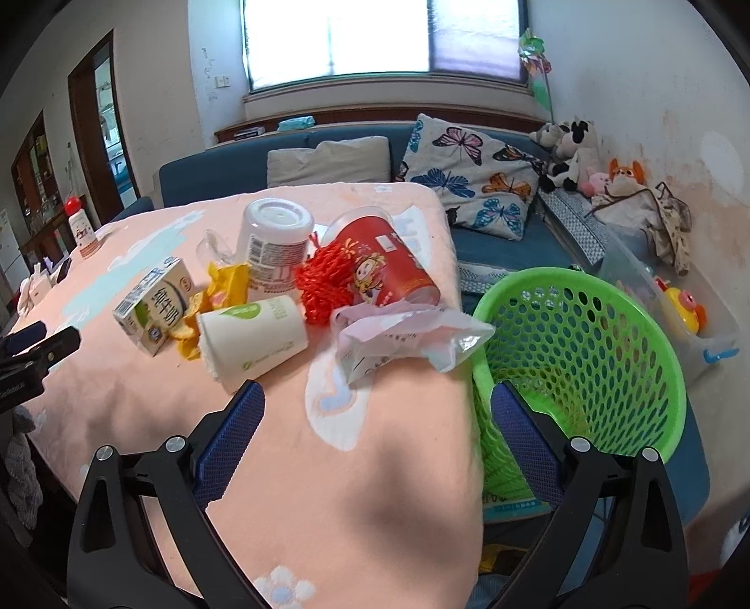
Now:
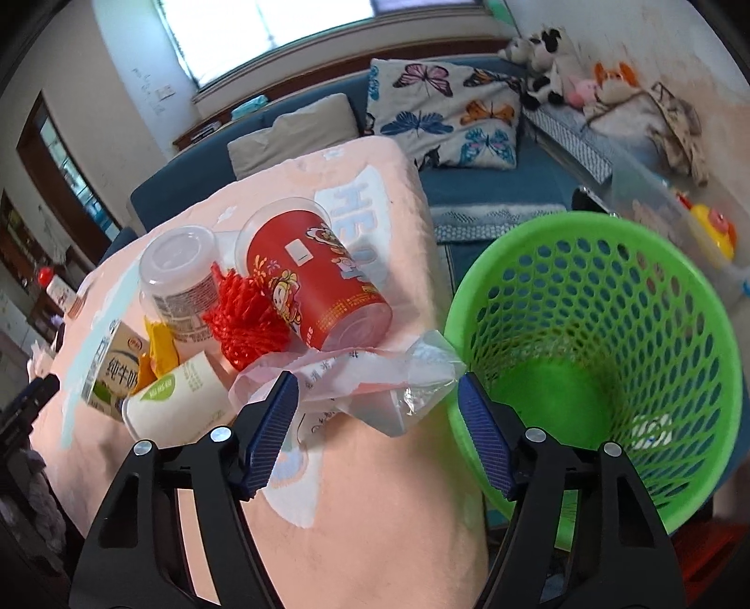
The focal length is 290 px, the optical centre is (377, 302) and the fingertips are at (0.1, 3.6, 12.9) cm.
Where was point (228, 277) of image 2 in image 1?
[325, 245]
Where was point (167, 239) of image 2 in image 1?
[269, 203]
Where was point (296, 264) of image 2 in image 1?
[384, 250]
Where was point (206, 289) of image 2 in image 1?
[298, 250]
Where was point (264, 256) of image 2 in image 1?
[355, 240]
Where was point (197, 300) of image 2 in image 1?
[288, 256]
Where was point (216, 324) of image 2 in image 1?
[307, 276]
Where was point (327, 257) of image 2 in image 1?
[405, 252]
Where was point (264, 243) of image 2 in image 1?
[355, 232]
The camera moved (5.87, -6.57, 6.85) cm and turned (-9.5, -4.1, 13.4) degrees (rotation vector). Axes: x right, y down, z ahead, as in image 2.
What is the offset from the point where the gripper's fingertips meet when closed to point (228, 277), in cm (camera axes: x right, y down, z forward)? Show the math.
Match in image 1: (325, 245)
Lens distortion: too large to triangulate
Estimated depth ≈ 18.1 cm
Right of the camera ≈ -10.4 cm
Down from the camera ≈ -1.7 cm
Offset = (right, down, depth) - fingertips = (-10.4, -1.7, 18.1) - (0.1, 3.6, 12.9) = (-10.5, -5.3, 5.2) cm
Between the fingers? no
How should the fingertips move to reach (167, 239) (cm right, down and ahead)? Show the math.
Match in image 1: (269, 203)
Lens distortion: too large to triangulate
Estimated depth ≈ 18.9 cm
Right of the camera ≈ -17.4 cm
Down from the camera ≈ -5.2 cm
Offset = (right, down, depth) - fingertips = (-17.4, -5.2, 18.9) - (0.1, 3.6, 12.9) = (-17.5, -8.8, 6.0) cm
Between the fingers? no
